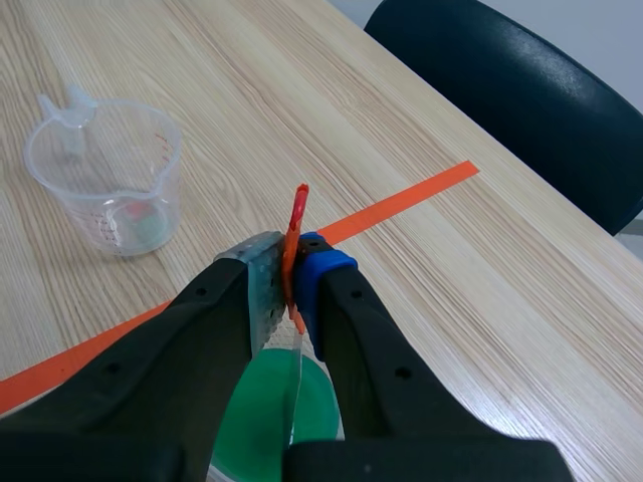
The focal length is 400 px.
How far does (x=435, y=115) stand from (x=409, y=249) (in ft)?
0.678

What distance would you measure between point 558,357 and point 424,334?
111mm

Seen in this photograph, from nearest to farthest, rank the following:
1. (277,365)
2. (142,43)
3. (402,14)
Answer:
(277,365)
(142,43)
(402,14)

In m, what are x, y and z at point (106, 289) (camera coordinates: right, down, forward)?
(-0.163, 0.038, 0.287)

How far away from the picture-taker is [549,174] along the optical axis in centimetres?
45.5

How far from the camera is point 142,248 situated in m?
0.301

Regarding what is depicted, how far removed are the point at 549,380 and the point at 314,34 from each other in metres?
0.494

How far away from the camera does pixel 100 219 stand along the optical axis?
0.256 metres

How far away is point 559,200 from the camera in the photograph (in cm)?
41.8

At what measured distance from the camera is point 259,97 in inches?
17.37

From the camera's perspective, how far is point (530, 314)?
12.99 inches

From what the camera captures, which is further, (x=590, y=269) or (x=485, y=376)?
(x=590, y=269)

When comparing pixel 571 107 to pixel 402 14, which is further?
pixel 402 14

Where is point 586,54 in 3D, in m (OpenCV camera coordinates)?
(0.447, -0.318, 0.669)

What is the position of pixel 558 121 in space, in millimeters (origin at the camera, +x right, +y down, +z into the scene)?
(266, -136, 448)

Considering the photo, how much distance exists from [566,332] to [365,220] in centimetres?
19.4

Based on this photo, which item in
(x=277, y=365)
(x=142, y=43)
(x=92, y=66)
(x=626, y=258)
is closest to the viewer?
(x=277, y=365)

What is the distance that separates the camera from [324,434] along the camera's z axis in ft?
0.774

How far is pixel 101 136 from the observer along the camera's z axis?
294mm

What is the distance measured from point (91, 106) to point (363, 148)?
25.0cm

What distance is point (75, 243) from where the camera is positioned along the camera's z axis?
30.5 centimetres

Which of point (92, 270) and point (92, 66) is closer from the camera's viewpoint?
point (92, 270)

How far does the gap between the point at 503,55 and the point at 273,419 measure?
1.599 ft
